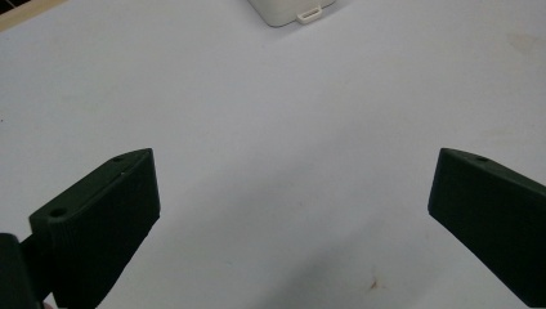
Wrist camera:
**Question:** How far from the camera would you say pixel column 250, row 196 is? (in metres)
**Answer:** 0.175 m

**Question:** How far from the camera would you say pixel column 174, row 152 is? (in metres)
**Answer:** 0.199 m

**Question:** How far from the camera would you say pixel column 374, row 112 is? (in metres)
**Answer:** 0.190 m

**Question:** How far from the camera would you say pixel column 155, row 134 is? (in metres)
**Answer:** 0.209 m

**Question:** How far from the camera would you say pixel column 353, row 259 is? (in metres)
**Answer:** 0.150 m

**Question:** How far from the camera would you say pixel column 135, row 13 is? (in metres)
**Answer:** 0.290 m

